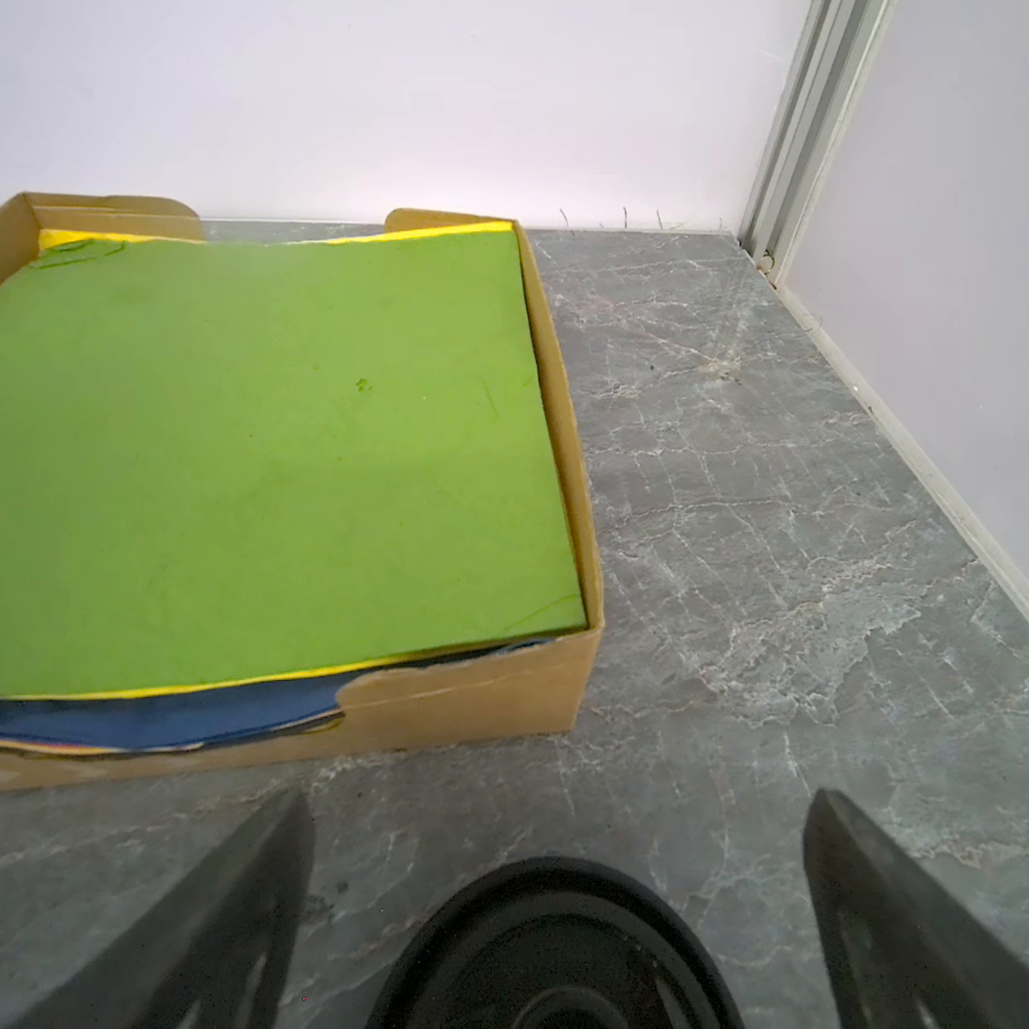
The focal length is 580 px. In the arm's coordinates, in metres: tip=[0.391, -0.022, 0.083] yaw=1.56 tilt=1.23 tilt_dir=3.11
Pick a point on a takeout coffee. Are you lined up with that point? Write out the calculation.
Takeout coffee: pixel (553, 945)
Where the gripper would land if lowered vertically: (530, 905)
Offset right in the image ≈ 0.005 m
Offset up in the image ≈ -0.007 m
Image right, in the arm's axes = (cos(yaw), sin(yaw)) = (cos(1.56), sin(1.56)) = (0.011, 1.000)
Image up, in the arm's axes = (-sin(yaw), cos(yaw)) = (-1.000, 0.011)
Move = offset right * image right + offset up * image up = 0.005 * (0.011, 1.000) + (-0.007) * (-1.000, 0.011) = (0.007, 0.005) m
Goal = tip + move = (0.391, -0.022) + (0.007, 0.005) = (0.398, -0.017) m
Length of the move = sqrt(0.007^2 + 0.005^2) = 0.009 m
Lined up (within 0.02 m)? 0.009 < 0.02, so yes
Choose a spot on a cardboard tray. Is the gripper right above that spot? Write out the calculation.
Cardboard tray: pixel (480, 705)
Where the gripper would land if lowered vertically: (530, 905)
Offset right in the image ≈ -0.014 m
Offset up in the image ≈ 0.038 m
Image right, in the arm's axes = (cos(yaw), sin(yaw)) = (cos(1.56), sin(1.56)) = (0.011, 1.000)
Image up, in the arm's axes = (-sin(yaw), cos(yaw)) = (-1.000, 0.011)
Move = offset right * image right + offset up * image up = -0.014 * (0.011, 1.000) + 0.038 * (-1.000, 0.011) = (-0.038, -0.014) m
Goal = tip + move = (0.391, -0.022) + (-0.038, -0.014) = (0.353, -0.036) m
Length of the move = sqrt((-0.038)^2 + (-0.014)^2) = 0.040 m
Lined up (within 0.02 m)? 0.040 >= 0.02, so no
